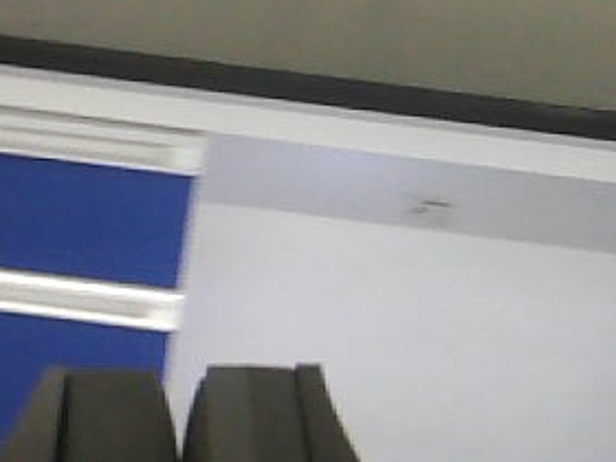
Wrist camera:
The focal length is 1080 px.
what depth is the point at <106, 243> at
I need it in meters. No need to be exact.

Close to 0.91 meters.

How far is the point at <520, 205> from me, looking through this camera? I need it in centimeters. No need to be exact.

The point at <520, 205> sits about 131 centimeters away.

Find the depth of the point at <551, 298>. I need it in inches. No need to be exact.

Somewhere near 54 inches.

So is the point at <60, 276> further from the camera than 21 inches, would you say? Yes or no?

Yes.

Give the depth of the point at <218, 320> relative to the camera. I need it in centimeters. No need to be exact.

Depth: 135 centimeters.

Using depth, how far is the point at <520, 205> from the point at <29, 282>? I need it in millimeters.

The distance is about 628 millimeters.

